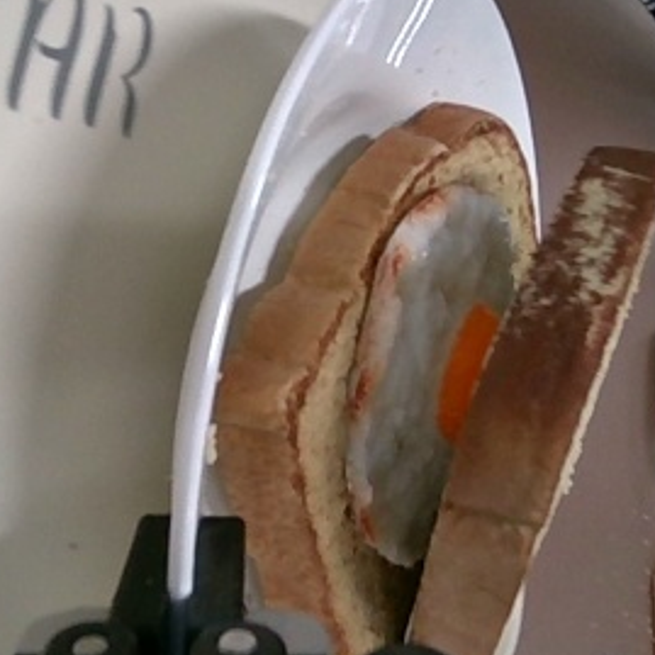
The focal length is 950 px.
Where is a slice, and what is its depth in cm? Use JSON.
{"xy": [553, 376], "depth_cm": 16.4}
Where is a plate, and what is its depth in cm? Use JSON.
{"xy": [373, 74], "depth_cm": 22.7}
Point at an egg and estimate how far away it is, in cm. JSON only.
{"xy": [437, 366], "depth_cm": 20.4}
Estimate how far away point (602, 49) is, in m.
0.622
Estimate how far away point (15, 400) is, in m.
0.175
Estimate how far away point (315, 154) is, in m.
0.217
